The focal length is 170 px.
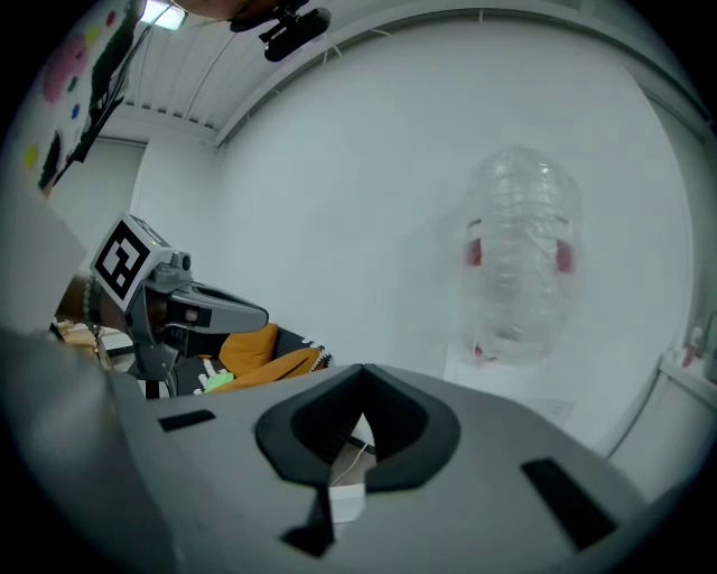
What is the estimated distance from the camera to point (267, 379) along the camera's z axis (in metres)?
0.481

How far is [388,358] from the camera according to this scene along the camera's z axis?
2.076 ft

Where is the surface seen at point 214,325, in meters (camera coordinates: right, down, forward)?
(-0.134, 0.038, 0.122)

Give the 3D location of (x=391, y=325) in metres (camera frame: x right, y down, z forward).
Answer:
(0.111, 0.160, 0.620)

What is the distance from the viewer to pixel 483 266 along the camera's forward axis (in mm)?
299

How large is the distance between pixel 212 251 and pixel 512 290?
7.961 ft

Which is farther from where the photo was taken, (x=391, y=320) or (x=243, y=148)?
(x=243, y=148)

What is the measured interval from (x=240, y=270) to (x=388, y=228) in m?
1.202

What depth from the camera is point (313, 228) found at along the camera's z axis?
782 mm

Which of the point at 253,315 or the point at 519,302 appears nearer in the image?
the point at 253,315

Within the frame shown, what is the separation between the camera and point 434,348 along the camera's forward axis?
547mm

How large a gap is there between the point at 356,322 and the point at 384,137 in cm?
80.1

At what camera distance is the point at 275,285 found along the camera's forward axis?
935mm

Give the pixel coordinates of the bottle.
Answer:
[522, 269]

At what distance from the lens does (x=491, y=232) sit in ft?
0.916

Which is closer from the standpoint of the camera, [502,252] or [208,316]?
[208,316]

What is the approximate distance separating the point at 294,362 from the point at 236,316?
0.571 m

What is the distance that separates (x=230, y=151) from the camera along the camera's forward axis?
1421 mm
